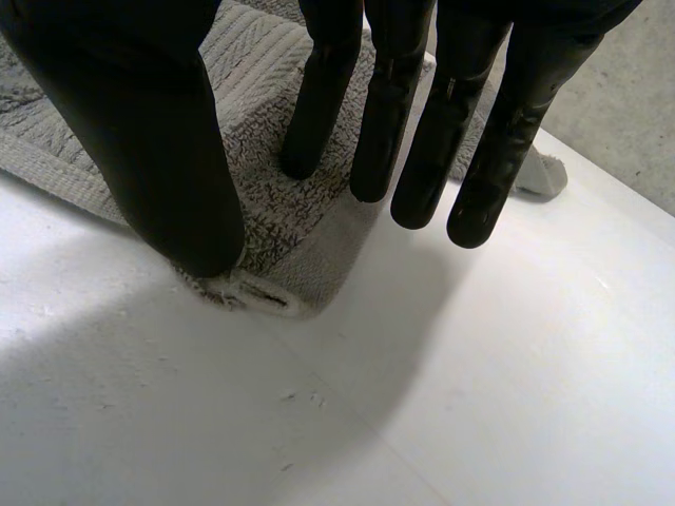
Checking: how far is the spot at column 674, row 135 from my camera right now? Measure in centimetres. Maybe 46.9 centimetres.
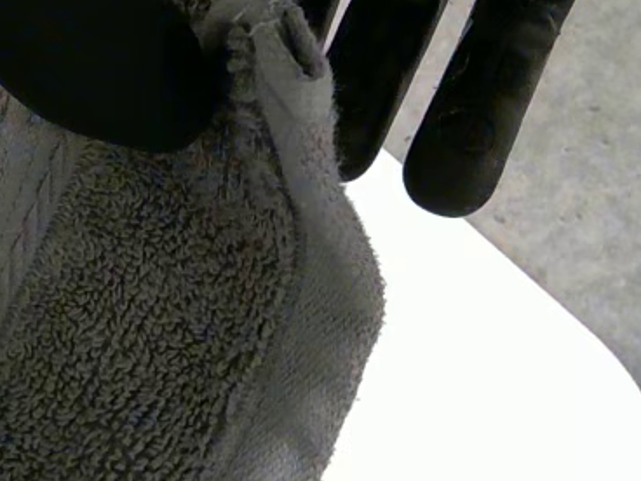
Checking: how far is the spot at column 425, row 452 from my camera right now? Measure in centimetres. Maybe 27.8 centimetres.
